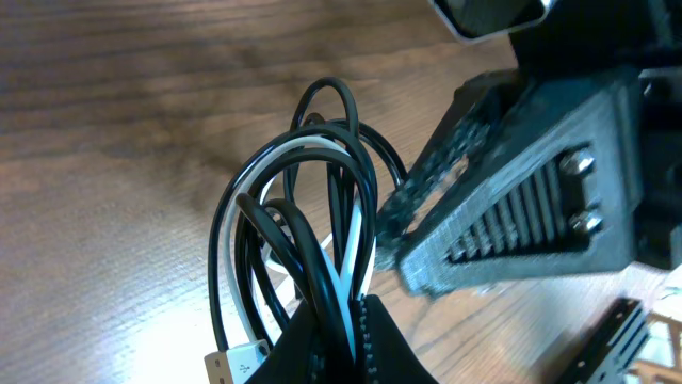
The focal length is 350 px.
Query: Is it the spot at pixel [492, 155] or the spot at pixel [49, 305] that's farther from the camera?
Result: the spot at pixel [49, 305]
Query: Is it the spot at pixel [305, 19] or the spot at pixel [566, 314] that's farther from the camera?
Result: the spot at pixel [566, 314]
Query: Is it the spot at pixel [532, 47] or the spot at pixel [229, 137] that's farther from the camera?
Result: the spot at pixel [229, 137]
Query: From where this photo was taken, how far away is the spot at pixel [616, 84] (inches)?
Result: 3.8 inches
